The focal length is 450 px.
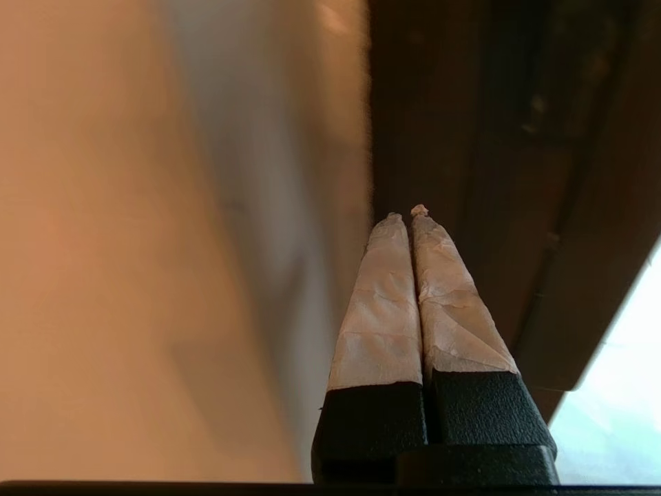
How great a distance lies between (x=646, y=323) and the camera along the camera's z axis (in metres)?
1.266

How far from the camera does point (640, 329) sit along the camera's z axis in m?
1.254

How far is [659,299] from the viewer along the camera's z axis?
1.321 m

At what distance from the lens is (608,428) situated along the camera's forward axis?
1.052 meters
